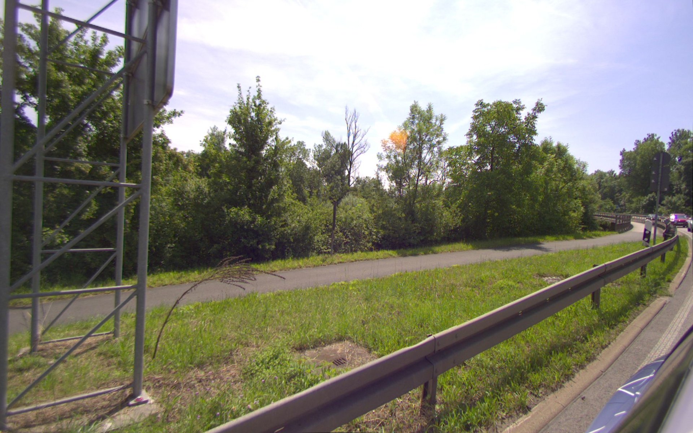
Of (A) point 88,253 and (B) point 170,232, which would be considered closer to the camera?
(A) point 88,253

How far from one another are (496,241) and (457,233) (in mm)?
1713

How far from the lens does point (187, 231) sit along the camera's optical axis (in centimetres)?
1017

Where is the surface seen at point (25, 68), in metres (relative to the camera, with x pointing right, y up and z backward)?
(-1.88, 0.83, -2.13)

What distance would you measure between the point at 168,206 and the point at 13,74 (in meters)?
8.75

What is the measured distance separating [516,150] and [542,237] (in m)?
4.41

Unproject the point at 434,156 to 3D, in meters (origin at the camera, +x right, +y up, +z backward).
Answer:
(4.19, 2.44, -16.25)

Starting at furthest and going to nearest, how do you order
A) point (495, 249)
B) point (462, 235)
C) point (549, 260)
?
point (462, 235) → point (495, 249) → point (549, 260)

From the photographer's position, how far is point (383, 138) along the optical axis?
17.3 metres

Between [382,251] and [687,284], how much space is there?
801 centimetres

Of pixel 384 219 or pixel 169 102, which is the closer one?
pixel 169 102

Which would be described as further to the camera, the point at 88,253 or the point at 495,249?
the point at 495,249

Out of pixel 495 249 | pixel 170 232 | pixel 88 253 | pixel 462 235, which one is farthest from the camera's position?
pixel 462 235

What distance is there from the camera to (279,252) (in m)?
11.9

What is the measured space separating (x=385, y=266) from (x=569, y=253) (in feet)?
22.5

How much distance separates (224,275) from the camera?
9326 millimetres

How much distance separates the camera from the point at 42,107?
3703 millimetres

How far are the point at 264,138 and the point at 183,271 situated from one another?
5287 millimetres

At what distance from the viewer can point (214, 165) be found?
509 inches

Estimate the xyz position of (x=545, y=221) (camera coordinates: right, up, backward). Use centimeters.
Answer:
(1137, -46, -2001)

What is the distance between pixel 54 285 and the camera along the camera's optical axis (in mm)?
7989

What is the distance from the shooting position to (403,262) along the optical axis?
11218mm

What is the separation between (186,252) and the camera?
10.7m
